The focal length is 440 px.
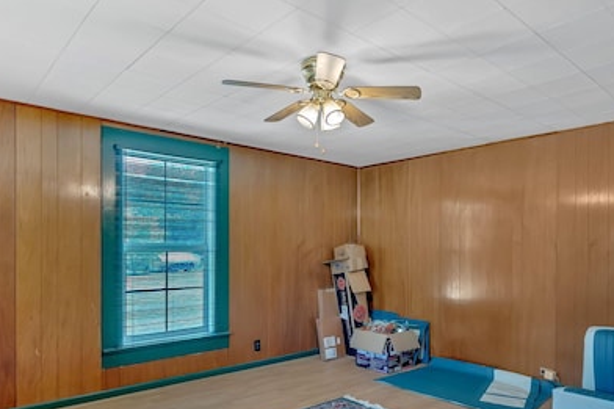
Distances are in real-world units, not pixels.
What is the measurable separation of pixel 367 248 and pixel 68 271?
3698 mm

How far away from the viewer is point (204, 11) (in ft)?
8.19

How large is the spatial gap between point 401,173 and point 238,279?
2579mm

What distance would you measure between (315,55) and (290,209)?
125 inches

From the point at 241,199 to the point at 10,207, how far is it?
7.16 ft

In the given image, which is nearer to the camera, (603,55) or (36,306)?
(603,55)

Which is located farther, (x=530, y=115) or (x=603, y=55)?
(x=530, y=115)

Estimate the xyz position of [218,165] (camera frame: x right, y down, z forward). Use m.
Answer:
(-0.97, -0.42, 5.27)

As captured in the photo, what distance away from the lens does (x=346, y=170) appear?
6500 millimetres

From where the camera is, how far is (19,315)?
4.03m

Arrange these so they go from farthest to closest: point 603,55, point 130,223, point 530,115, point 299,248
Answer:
point 299,248, point 130,223, point 530,115, point 603,55

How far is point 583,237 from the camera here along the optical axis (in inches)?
159

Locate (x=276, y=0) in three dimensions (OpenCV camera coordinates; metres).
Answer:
(-0.13, -0.98, 2.32)

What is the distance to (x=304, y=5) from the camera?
7.69ft

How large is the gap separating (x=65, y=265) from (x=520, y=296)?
14.9 ft

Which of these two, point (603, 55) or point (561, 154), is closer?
point (603, 55)

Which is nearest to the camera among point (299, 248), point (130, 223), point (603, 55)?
point (603, 55)

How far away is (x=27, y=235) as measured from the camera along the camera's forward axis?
4.14 metres

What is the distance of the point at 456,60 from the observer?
2.87 meters

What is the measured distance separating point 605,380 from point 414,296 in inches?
102

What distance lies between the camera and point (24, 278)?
409cm

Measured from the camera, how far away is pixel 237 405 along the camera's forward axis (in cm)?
394

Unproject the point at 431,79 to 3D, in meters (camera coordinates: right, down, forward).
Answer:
(0.90, -0.88, 3.18)
